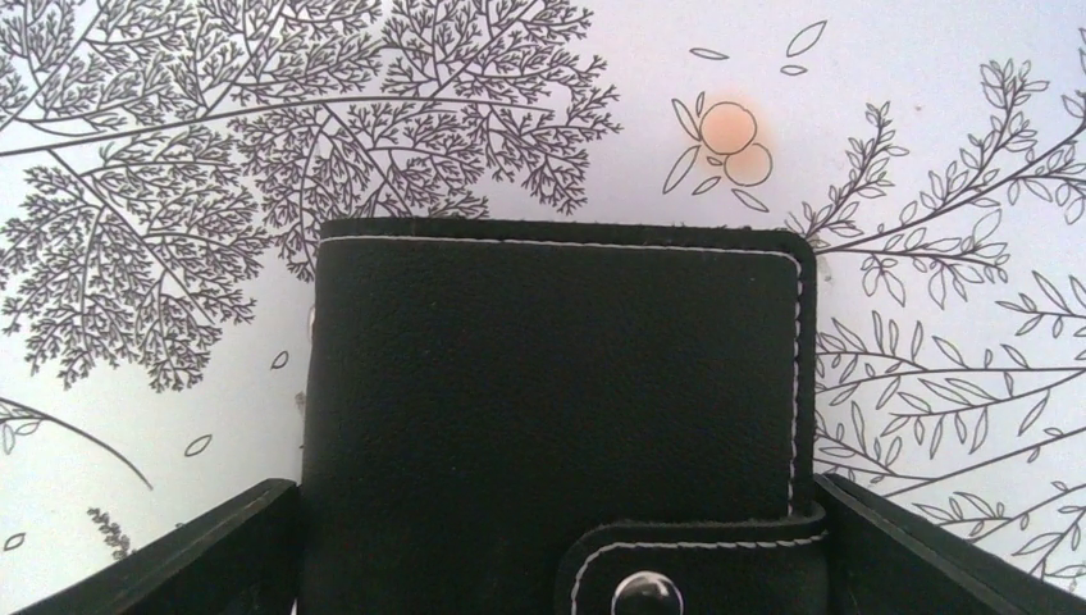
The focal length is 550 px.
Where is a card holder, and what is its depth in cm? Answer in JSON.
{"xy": [551, 372], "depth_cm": 7.8}
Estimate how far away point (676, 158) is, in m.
0.098
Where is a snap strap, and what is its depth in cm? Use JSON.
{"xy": [698, 557], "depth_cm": 7.4}
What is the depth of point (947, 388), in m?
0.096
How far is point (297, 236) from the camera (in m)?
0.099
